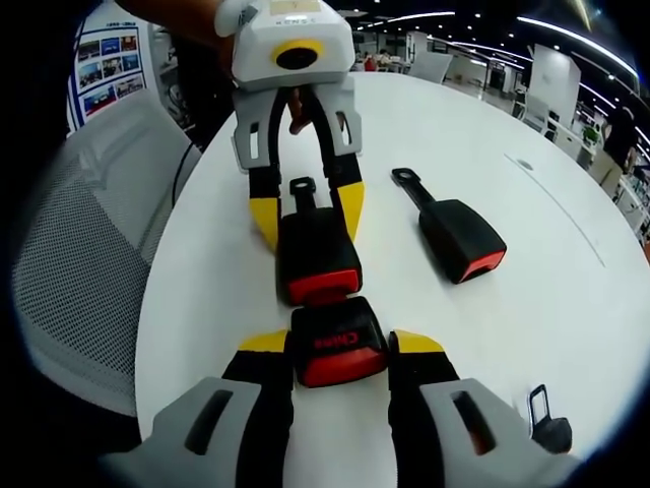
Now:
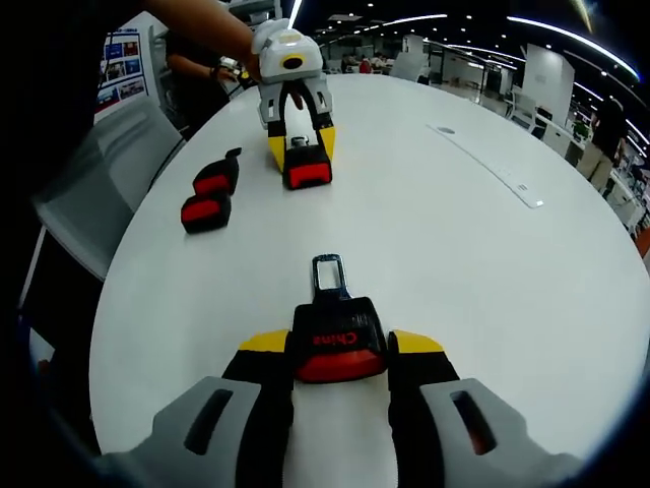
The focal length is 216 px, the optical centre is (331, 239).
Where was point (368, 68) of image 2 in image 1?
[373, 65]
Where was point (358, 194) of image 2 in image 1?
[512, 280]
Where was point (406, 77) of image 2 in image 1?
[428, 79]
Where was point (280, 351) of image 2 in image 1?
on the gripper
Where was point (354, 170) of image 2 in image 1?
hidden
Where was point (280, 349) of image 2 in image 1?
on the gripper
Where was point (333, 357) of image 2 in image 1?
on the gripper
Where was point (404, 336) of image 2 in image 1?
on the gripper
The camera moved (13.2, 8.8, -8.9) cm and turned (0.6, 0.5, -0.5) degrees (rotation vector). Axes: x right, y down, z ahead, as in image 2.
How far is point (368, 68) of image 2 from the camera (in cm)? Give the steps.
Match in image 1: (373, 65)
Lens distortion: too large to triangulate
Estimated depth ≈ 388.6 cm
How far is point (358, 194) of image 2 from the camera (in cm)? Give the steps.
Match in image 1: (512, 280)
Lens distortion: too large to triangulate
Estimated depth ≈ 22.9 cm
